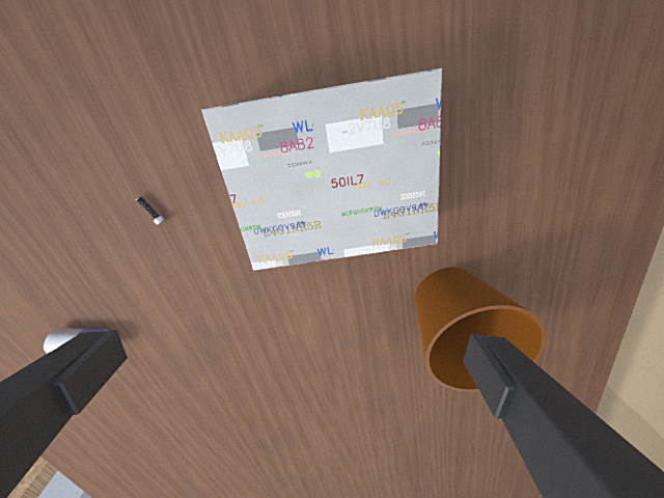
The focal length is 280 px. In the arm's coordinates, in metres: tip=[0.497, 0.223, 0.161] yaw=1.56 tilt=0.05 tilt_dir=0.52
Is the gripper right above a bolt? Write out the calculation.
Bolt: pixel (150, 211)
Spot straight below the gripper: (310, 217)
Gap right in the image: about -0.132 m
Gap up in the image: about -0.012 m (measured parallel to the ground, though from here the point appears above the landing spot)
Image right, in the arm's axes = (cos(yaw), sin(yaw)) = (cos(1.56), sin(1.56)) = (0.011, 1.000)
Image up, in the arm's axes = (-sin(yaw), cos(yaw)) = (-1.000, 0.011)
Move = gap right * image right + gap up * image up = -0.132 * (0.011, 1.000) + (-0.012) * (-1.000, 0.011) = (0.011, -0.132) m
New position = tip + move = (0.497, 0.223) + (0.011, -0.132) = (0.508, 0.091) m
Length of the move = sqrt(0.011^2 + (-0.132)^2) = 0.132 m
Lined up (within 0.02 m)? 0.132 >= 0.02, so no
